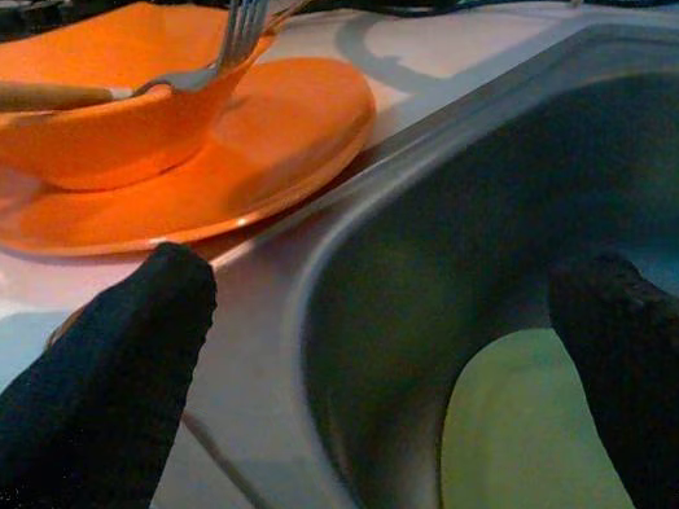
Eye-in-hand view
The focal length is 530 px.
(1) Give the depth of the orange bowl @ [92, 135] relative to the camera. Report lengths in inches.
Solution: Approximately 8.6 in.
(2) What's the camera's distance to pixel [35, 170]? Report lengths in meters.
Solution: Around 0.244 m.
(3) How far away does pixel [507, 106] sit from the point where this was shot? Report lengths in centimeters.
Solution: Depth: 31.2 cm.
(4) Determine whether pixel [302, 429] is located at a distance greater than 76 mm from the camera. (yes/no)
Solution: Yes
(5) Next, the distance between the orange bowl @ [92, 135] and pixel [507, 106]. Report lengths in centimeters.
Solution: About 23.0 cm apart.
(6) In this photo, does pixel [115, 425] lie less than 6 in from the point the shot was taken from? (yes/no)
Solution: Yes
